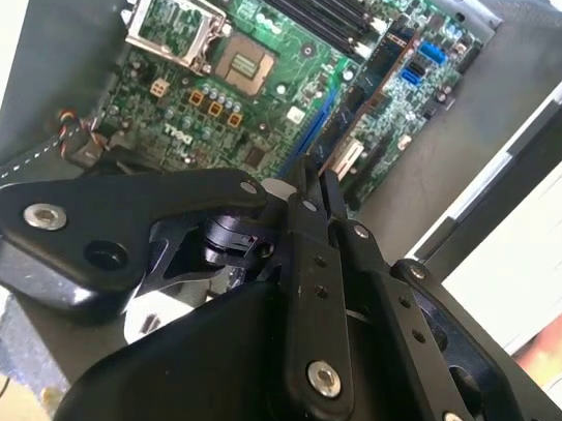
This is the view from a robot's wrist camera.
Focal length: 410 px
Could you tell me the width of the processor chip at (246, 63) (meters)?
0.040
